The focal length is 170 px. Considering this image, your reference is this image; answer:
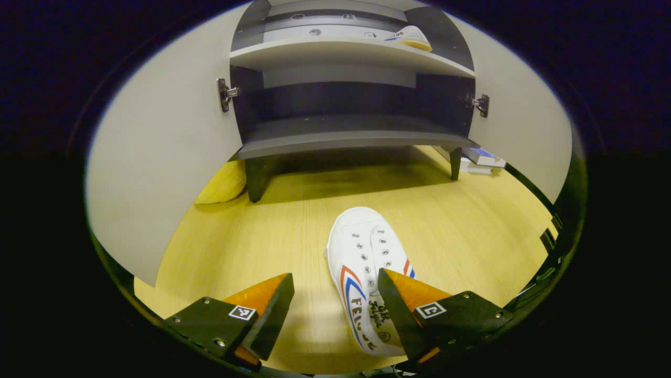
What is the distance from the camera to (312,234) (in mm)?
247

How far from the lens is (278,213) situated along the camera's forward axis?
282mm

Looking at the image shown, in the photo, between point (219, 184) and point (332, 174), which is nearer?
point (219, 184)

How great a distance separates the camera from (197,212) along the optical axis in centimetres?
28.0

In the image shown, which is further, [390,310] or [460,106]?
[460,106]

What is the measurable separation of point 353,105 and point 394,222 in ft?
1.328

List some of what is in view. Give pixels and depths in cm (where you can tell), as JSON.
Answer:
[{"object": "yellow cushion", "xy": [222, 184], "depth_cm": 26.8}, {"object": "shoe cabinet", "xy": [352, 139], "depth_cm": 23.8}, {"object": "white canvas shoe", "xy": [365, 272]}]

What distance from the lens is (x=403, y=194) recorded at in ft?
1.026

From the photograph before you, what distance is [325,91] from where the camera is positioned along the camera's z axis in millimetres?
409

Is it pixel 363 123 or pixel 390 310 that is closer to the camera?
pixel 390 310

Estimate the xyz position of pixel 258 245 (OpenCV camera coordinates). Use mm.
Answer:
(-118, 97, 228)

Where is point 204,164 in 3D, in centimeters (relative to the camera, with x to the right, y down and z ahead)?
(-15.3, -3.5, 15.2)

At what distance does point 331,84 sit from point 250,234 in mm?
477

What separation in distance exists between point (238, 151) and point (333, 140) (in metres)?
0.152

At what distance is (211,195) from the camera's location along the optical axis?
27.0 centimetres

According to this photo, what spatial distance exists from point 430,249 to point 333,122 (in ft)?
1.080

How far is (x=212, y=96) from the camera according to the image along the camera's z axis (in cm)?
14.4

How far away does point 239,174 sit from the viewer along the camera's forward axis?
0.939ft
